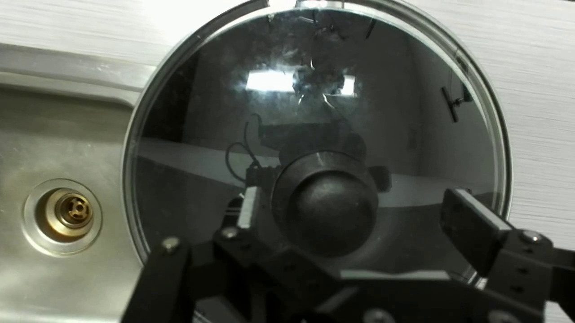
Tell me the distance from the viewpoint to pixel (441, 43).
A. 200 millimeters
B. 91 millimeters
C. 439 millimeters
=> A. 200 millimeters
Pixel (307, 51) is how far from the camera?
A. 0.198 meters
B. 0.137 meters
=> A. 0.198 meters
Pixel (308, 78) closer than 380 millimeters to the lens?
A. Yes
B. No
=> A. Yes
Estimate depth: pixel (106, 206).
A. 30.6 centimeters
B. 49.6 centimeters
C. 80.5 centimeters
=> B. 49.6 centimeters
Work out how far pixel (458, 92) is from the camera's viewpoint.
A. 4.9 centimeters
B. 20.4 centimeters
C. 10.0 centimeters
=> B. 20.4 centimeters
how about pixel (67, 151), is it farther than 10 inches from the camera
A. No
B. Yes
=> B. Yes
